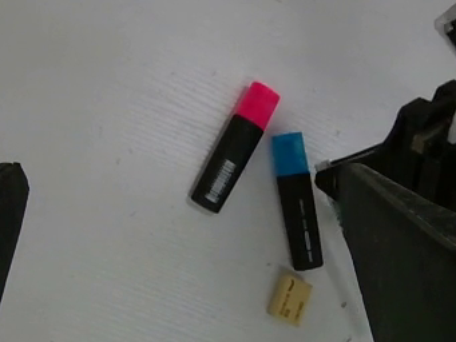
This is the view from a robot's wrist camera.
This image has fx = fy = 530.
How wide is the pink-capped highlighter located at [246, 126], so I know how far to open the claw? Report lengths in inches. approximately 1.0 inches
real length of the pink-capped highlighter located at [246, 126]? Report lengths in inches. approximately 4.1 inches
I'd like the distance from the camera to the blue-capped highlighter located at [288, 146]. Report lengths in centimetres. approximately 40.3 centimetres
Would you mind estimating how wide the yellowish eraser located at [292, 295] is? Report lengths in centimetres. approximately 2.4 centimetres
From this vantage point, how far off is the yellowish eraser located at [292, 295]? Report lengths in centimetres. approximately 38.2 centimetres
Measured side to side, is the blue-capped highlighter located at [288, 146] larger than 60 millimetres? nope
